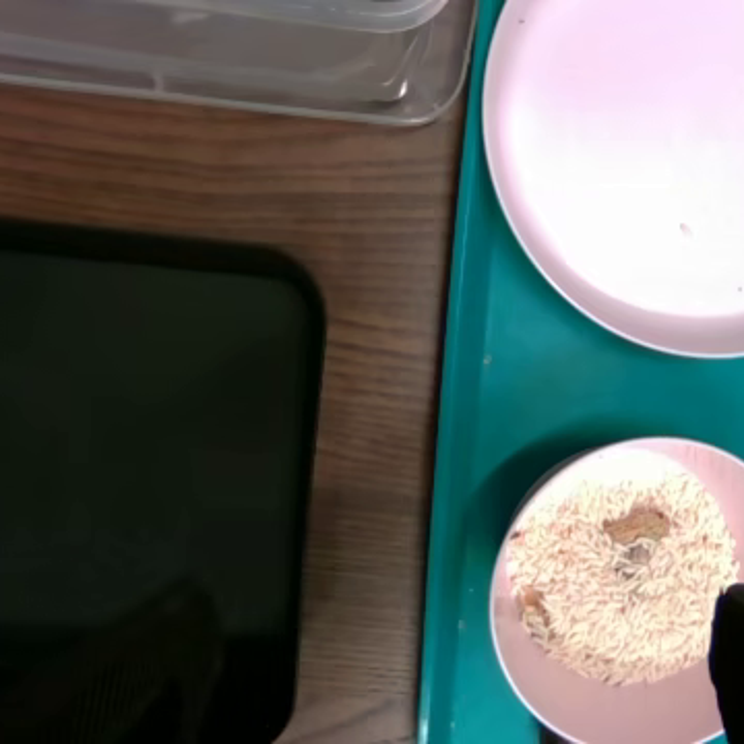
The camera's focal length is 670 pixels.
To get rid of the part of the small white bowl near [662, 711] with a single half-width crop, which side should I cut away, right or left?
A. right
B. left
A.
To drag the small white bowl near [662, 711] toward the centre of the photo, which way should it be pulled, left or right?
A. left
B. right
A.
